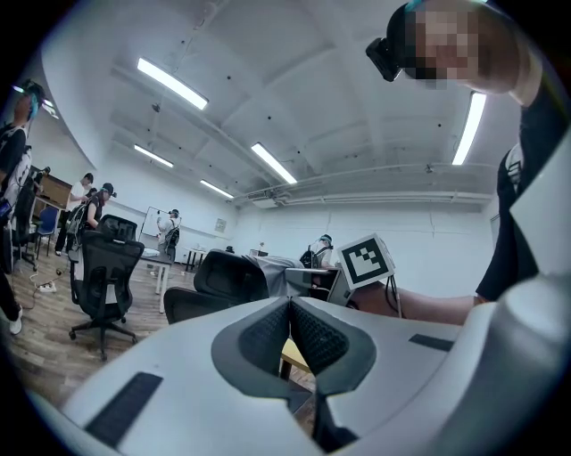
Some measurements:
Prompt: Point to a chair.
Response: (x=227, y=276)

